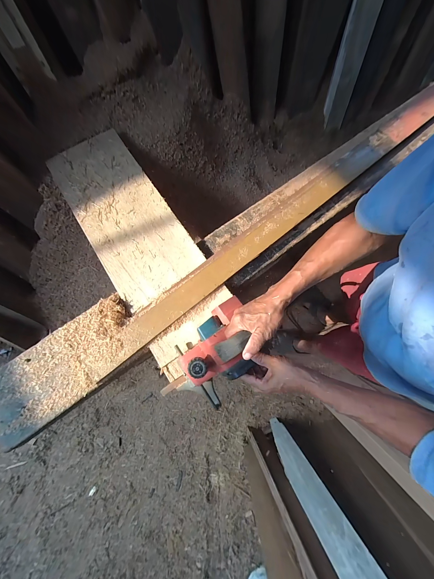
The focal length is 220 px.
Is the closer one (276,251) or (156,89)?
(276,251)

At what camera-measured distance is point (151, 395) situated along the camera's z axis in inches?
47.24

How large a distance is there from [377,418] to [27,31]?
1.189 meters

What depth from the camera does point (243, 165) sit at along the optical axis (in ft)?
3.425

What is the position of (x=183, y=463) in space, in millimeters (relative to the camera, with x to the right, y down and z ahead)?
(-173, 887, 1129)

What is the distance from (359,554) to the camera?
22.68 inches

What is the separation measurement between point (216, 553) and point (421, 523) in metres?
0.890

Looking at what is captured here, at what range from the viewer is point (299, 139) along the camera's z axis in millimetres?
1233

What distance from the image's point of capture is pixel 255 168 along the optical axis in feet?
3.524

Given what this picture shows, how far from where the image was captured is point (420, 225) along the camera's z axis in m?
0.276

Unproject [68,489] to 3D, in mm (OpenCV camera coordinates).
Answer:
(-753, 1011, 1120)

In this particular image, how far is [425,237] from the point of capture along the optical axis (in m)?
0.276

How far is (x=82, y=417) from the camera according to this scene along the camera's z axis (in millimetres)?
1193

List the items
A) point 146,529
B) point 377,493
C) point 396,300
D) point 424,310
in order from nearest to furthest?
point 424,310 → point 396,300 → point 377,493 → point 146,529

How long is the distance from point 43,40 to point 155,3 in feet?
1.096

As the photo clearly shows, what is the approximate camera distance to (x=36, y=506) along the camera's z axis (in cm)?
111.0

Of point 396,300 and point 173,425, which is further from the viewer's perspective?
point 173,425

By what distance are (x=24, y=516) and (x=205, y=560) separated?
918 millimetres

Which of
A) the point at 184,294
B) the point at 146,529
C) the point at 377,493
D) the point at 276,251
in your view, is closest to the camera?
the point at 184,294

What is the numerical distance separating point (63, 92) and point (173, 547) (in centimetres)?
188.7

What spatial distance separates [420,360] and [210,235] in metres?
0.539

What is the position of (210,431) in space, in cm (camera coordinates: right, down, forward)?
(-3.3, 73.9, 114.9)

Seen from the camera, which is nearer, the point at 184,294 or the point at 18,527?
the point at 184,294
